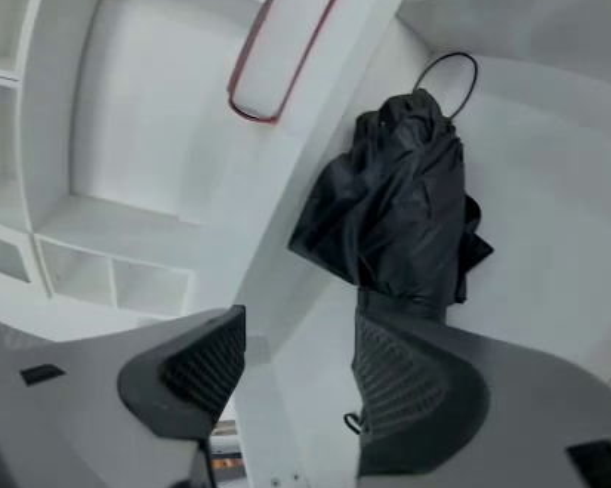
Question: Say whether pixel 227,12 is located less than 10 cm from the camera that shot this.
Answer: No

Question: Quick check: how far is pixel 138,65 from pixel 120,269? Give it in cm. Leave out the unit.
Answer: 75.9

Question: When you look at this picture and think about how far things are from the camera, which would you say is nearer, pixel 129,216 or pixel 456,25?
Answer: pixel 456,25

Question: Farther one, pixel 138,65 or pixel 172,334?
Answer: pixel 138,65

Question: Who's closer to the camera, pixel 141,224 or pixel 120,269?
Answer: pixel 141,224

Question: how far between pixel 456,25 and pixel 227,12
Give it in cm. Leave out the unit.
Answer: 54.9

